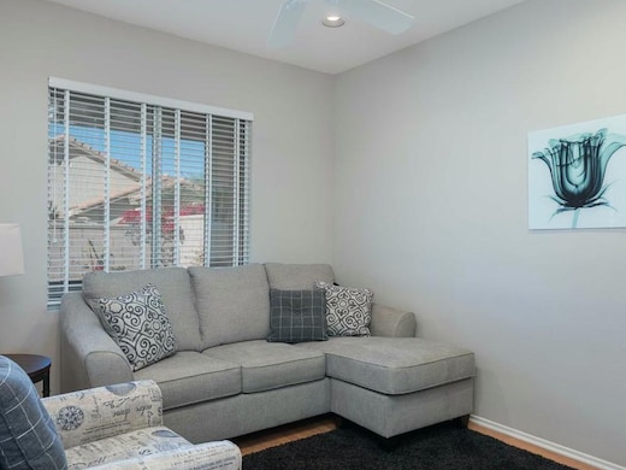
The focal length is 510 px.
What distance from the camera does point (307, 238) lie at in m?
4.48

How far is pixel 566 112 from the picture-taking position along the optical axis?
2.97 m

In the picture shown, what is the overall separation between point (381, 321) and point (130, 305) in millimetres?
1782

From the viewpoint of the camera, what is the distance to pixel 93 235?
3.42 metres

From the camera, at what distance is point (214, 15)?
3.38 metres

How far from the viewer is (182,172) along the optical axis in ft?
12.5

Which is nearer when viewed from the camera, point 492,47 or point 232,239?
point 492,47

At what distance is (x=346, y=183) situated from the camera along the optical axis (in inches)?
178

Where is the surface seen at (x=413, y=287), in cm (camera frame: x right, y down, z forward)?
(75, 39, 387)

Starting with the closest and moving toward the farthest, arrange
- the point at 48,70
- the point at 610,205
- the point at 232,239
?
the point at 610,205 < the point at 48,70 < the point at 232,239

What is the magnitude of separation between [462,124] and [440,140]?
0.21 metres

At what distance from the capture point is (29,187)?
315 cm

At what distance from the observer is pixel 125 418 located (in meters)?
2.04

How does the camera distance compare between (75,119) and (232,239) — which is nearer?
(75,119)

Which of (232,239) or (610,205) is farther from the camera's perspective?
(232,239)

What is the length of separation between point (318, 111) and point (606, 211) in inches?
100

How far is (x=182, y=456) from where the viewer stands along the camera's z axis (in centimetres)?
150

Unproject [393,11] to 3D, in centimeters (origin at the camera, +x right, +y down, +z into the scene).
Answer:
(38, -105, 244)

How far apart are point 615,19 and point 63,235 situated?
345cm

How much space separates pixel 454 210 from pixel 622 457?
1.72 m

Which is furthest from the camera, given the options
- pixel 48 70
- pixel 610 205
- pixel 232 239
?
pixel 232 239

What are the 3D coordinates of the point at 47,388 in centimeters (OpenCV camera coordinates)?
(-140, 81, 268)

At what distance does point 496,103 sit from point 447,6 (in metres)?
0.67
